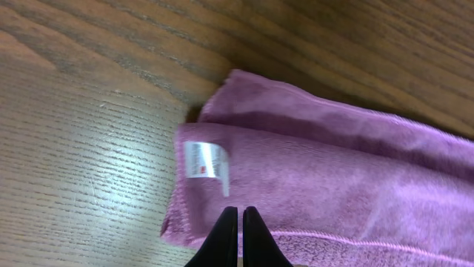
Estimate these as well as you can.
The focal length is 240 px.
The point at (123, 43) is 0.0 inches above the work surface.
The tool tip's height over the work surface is 2.8 inches.
